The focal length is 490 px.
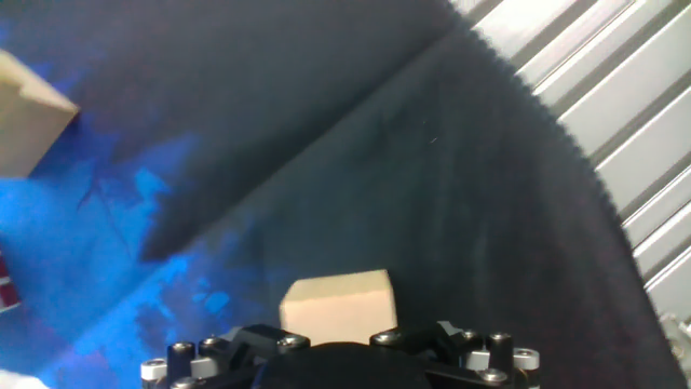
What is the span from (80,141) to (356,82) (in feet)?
0.598

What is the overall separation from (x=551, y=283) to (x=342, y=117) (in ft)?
0.557

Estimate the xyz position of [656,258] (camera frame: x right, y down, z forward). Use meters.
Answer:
(0.197, 0.044, 0.313)

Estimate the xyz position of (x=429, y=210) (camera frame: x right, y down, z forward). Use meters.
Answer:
(0.052, 0.013, 0.313)

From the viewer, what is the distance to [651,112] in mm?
311

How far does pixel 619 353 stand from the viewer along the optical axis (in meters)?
0.308

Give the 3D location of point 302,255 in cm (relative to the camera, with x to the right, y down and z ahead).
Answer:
(-3.0, 4.2, 31.4)

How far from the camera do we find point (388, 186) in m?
0.313

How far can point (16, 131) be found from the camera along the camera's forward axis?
0.278 m

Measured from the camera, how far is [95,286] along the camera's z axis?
1.041 ft

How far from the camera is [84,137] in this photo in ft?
1.038

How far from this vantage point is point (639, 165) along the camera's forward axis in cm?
31.1

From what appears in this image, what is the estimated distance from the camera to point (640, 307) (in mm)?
304

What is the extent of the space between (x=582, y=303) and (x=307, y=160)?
0.197 metres

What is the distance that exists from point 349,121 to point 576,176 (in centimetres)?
14.7

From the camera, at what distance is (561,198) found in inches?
12.19

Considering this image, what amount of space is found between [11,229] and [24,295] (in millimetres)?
44

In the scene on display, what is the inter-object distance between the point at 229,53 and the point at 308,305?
16.8 cm
